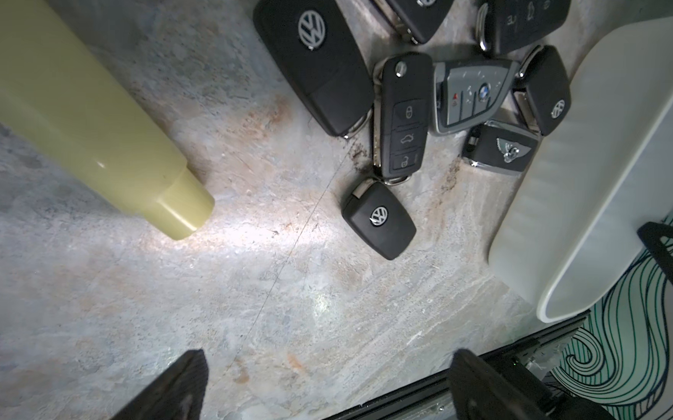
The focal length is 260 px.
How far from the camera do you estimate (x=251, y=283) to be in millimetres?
160

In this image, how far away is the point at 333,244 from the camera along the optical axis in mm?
178

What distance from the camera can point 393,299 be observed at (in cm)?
23.6

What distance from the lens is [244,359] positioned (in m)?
0.183

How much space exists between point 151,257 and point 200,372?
0.222 ft

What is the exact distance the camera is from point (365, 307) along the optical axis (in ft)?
0.733

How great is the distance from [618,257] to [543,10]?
29.2cm

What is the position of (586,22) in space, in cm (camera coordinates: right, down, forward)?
(18.9, -13.3, 20.6)

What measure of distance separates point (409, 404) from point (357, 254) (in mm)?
284

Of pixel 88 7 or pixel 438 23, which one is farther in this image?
pixel 438 23

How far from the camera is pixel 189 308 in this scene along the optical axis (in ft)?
0.483

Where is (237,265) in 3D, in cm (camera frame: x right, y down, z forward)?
(-5.9, 3.1, 15.1)

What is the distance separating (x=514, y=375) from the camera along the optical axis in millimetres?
413

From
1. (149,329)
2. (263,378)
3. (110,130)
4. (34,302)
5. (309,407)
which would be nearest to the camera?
(110,130)

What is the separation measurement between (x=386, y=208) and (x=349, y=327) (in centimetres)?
11.6

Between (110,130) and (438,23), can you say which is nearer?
(110,130)

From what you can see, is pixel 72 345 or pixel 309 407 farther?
pixel 309 407

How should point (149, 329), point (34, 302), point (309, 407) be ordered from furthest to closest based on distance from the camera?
1. point (309, 407)
2. point (149, 329)
3. point (34, 302)

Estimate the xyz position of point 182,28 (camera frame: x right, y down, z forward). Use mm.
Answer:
(-61, -67, 100)

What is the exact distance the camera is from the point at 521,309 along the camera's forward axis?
393mm

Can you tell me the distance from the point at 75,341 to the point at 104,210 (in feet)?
0.236

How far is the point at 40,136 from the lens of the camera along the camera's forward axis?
73 millimetres

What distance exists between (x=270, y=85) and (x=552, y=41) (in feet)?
0.696
